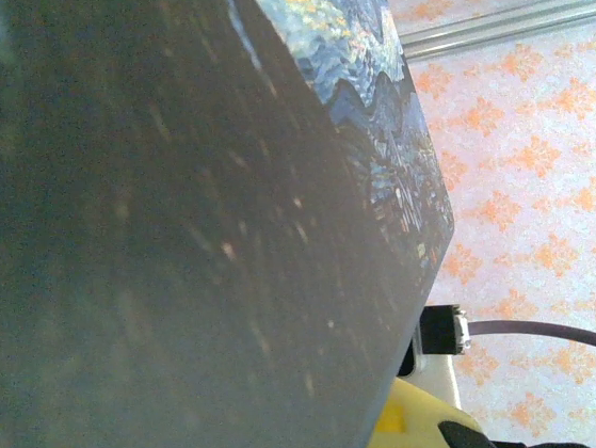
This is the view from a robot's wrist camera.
Q1. How far off is point x=519, y=266 from whoever took this picture? Use centimetres.
A1. 60.0 cm

Q2. How far off is point x=531, y=365 from whoever took this picture? Use centimetres.
A2. 58.6 cm

Q3. How far off is point x=563, y=240 from whoever took this picture? Use centimetres.
A3. 58.6 cm

Q4. How far off is point x=538, y=111 from whoever took this picture? Use centimetres.
A4. 60.6 cm

Q5. How far off is point x=486, y=9 from whoever took this picture? Use centimetres.
A5. 59.7 cm

Q6. How far off is point x=538, y=136 from whoever took this picture? Use centimetres.
A6. 60.4 cm

Q7. Where along the depth axis is point x=528, y=78, counting from the camera? Use centimetres.
A7. 61.4 cm

Q8. What is the distance between point x=563, y=240 and point x=528, y=78, measured point to point? Use centimetres.
A8. 24.1 cm

